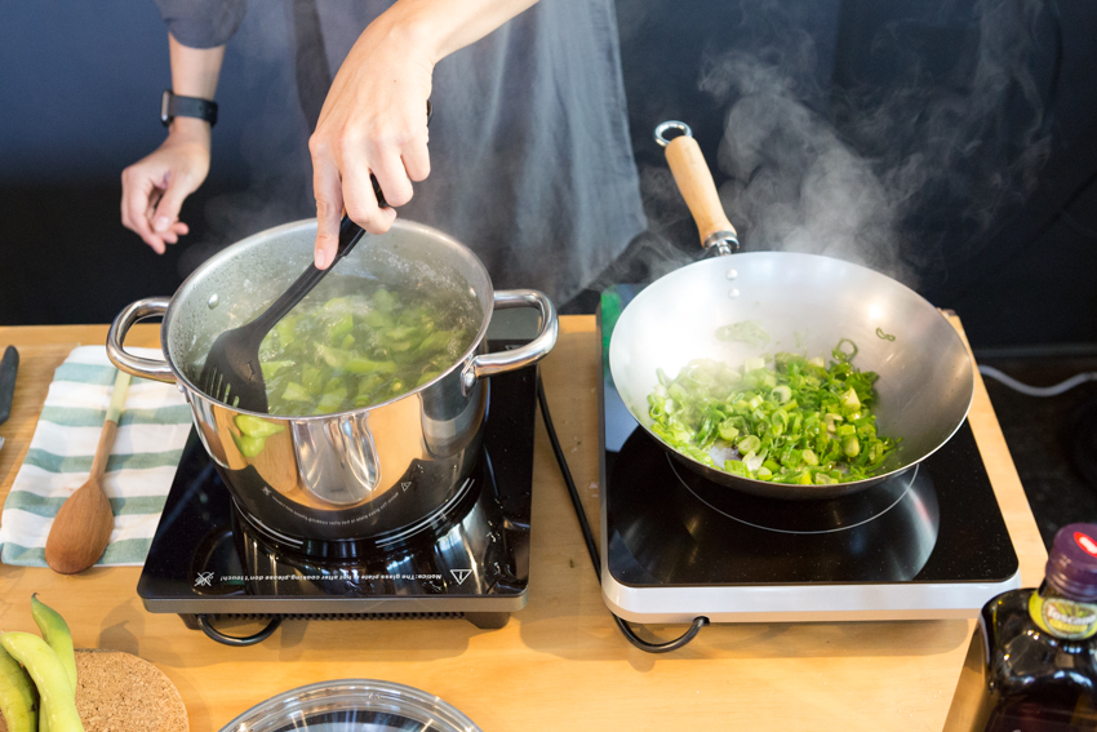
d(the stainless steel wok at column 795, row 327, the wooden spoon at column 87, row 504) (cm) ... 61.2
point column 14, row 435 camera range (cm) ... 88.3
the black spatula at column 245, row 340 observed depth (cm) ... 71.4
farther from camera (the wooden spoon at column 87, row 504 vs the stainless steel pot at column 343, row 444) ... wooden spoon
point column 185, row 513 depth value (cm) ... 74.0
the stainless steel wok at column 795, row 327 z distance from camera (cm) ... 88.5
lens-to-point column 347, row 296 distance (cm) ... 82.3
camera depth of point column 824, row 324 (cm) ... 87.5
